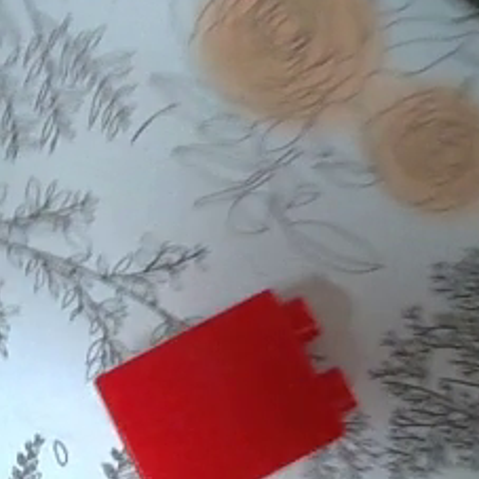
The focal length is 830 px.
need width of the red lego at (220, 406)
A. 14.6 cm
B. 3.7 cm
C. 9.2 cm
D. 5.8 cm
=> B.
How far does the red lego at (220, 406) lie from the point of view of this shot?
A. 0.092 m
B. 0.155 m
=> B.
